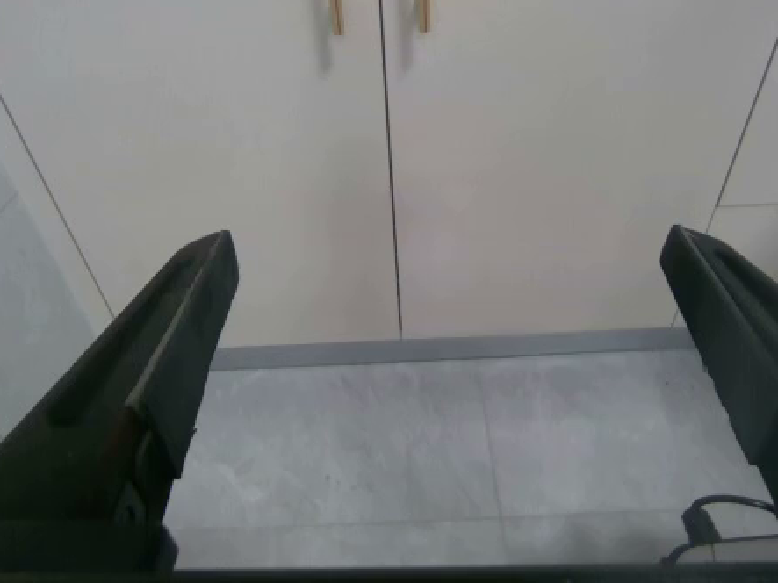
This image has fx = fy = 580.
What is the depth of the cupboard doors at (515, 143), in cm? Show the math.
Actual span ≈ 41.0 cm
Opposite edges: (392, 143), (734, 143)
Span in the image = 734 − 392 = 342 px
Distance = focal length × actual span ÷ span in the image = 580 × 41.0 ÷ 342 = 69.5 cm
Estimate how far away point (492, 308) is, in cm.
85.8
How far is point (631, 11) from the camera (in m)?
0.575
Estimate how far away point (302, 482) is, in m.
0.843
